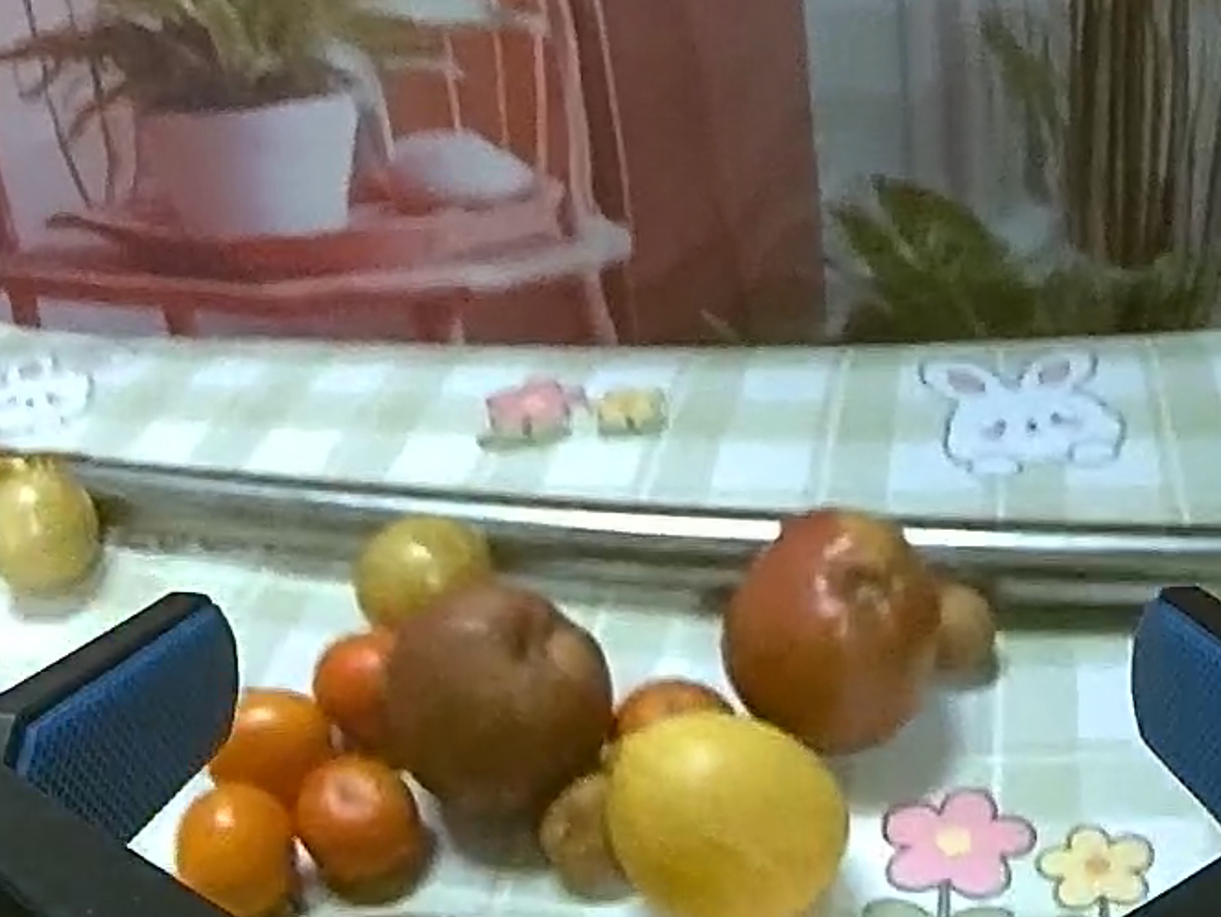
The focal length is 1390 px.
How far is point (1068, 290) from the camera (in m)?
0.82
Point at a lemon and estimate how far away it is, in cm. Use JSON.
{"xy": [727, 821], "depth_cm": 33.0}
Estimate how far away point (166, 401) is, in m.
0.64
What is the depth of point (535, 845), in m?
0.39
